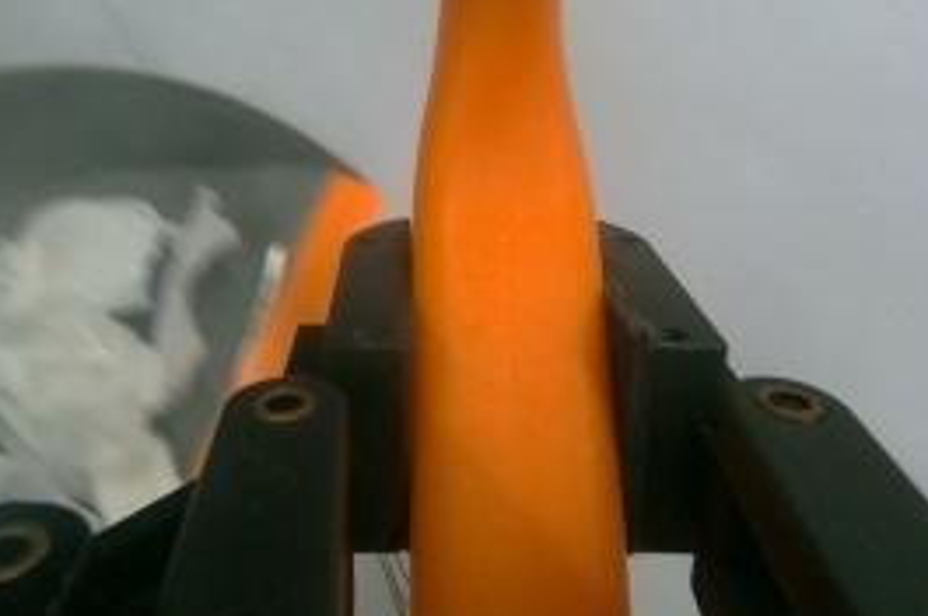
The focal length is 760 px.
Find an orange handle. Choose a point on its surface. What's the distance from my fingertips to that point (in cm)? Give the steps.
Where the fingertips would meet: pixel (482, 285), depth ≈ 11.2 cm
Orange handle: pixel (520, 512), depth ≈ 7.3 cm
Forward = object depth - fingertip depth = 7.3 - 11.2 = -3.9 cm
Right of the fingertips ≈ 0.1 cm
Down from the fingertips ≈ 2.0 cm
Total distance = √(forward² + right² + down²) = √((-3.9)² + 0.1² + 2.0²) = 4.4 cm
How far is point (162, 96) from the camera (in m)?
0.257
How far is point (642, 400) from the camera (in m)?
0.076
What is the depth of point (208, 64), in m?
0.265
